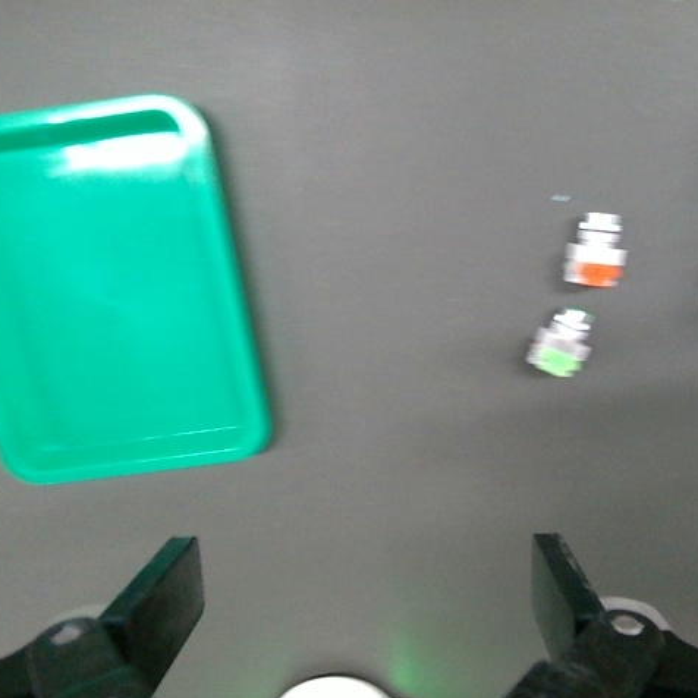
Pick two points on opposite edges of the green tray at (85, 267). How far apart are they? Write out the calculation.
True span ~ 33.4 cm
Opposite edges: (55, 108), (126, 474)
Span in the image = sqrt((126 - 55)**2 + (474 - 108)**2) = 373 px
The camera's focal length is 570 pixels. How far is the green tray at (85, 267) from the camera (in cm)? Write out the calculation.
Depth = focal length * true span / span in the image = 570 * 33.4 / 373 = 51.0 cm
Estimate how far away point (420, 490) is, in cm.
59.0
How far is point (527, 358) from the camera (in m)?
0.553
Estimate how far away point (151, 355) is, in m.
0.548
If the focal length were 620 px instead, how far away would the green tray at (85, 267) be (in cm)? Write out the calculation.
Depth = focal length * true span / span in the image = 620 * 33.4 / 373 = 55.5 cm
